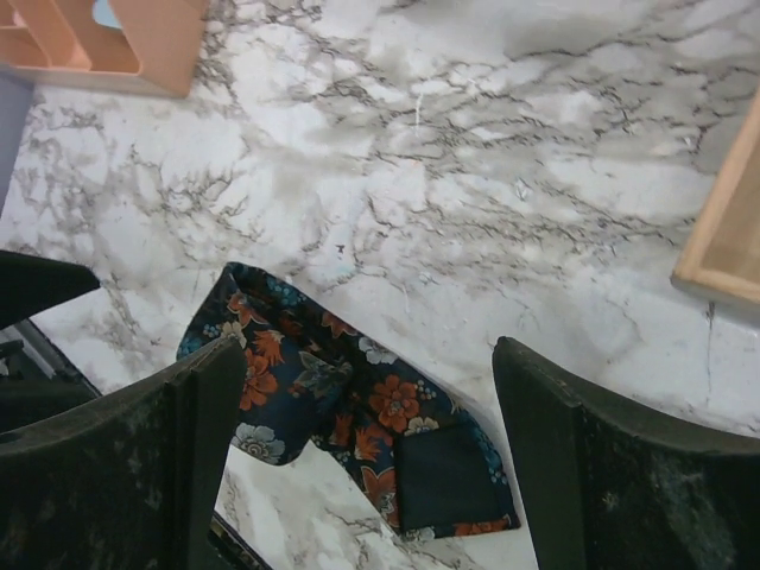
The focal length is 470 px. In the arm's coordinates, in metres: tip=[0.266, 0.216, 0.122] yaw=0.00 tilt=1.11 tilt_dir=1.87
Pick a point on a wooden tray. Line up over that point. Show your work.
Wooden tray: pixel (734, 255)
Going straight down, the gripper lands at: (482, 352)
Offset right in the picture ≈ 0.109 m
Offset up in the picture ≈ 0.035 m
Picture right, in the arm's axes = (cos(yaw), sin(yaw)) = (cos(0.00), sin(0.00)) = (1.000, 0.000)
Picture up, in the arm's axes = (-sin(yaw), cos(yaw)) = (0.000, 1.000)
Move = offset right × picture right + offset up × picture up = 0.109 × (1.000, 0.000) + 0.035 × (0.000, 1.000) = (0.109, 0.035) m
Target = tip + move = (0.266, 0.216) + (0.109, 0.035) = (0.375, 0.251) m
Length of the move = √(0.109² + 0.035²) = 0.114 m
Already lined up (within 0.02 m)? 0.114 ≥ 0.02, so no
